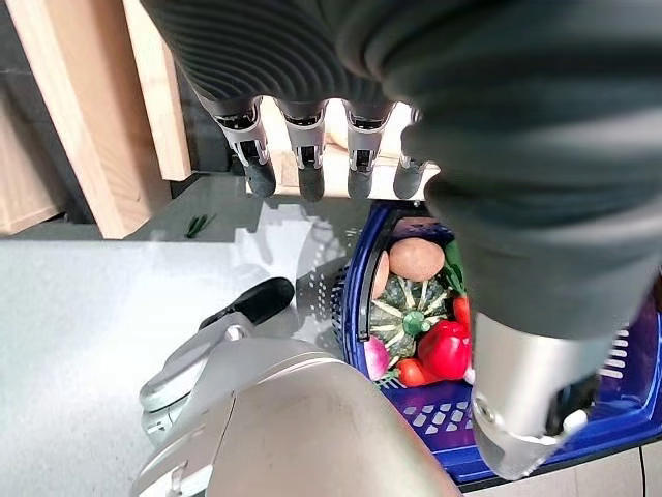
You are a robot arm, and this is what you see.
Is the point at [80, 412] or is the point at [312, 89] the farther one from the camera?
Answer: the point at [80, 412]
Tell me the distance between the camera and the point at [331, 228]. Roughly is fine. Don't use digits.
Answer: seven hundred thirteen millimetres
How far is the point at [312, 89] from the point at [215, 52]? Roughly is fine. Don't use digits.
Answer: twenty-three millimetres
